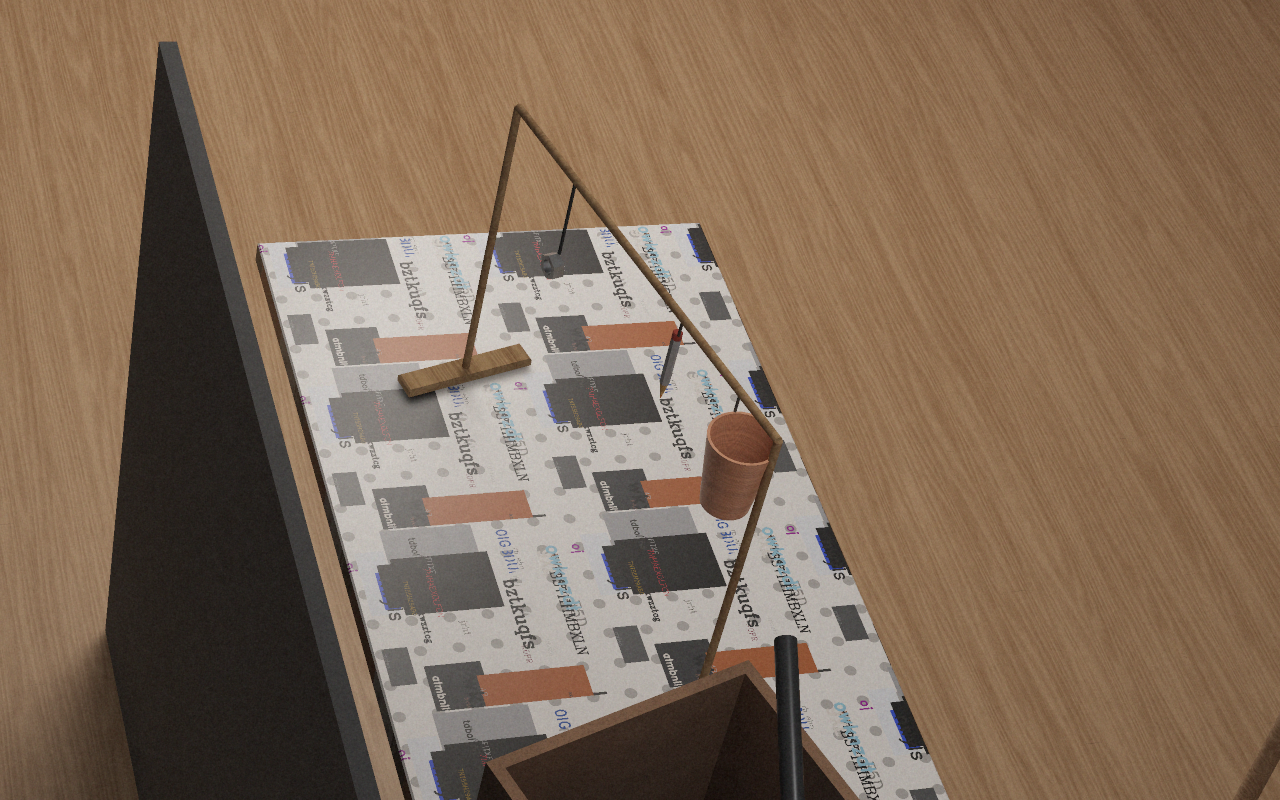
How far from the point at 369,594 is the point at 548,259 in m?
0.403

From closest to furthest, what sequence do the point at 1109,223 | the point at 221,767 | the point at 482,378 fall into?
the point at 221,767, the point at 482,378, the point at 1109,223

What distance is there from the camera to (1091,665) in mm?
4129

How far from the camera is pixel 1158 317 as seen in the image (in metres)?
4.725

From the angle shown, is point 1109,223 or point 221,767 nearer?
point 221,767

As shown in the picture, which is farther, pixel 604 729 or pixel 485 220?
pixel 485 220

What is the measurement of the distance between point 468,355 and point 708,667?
526 millimetres

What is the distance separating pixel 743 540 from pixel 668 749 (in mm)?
221

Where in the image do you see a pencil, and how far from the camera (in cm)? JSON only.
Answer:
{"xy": [670, 361], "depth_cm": 287.7}

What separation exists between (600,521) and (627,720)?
514mm

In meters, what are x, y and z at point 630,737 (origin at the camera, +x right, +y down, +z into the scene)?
(-0.009, 0.320, 2.712)

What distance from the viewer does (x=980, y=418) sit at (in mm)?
4464

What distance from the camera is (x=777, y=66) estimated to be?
16.478 ft

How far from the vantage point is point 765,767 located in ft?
9.090

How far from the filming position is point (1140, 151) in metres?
5.046

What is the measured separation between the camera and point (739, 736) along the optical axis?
9.174 feet

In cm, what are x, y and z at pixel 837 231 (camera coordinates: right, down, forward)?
(32.7, -27.9, 472.7)

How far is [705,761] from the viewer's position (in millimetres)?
2834
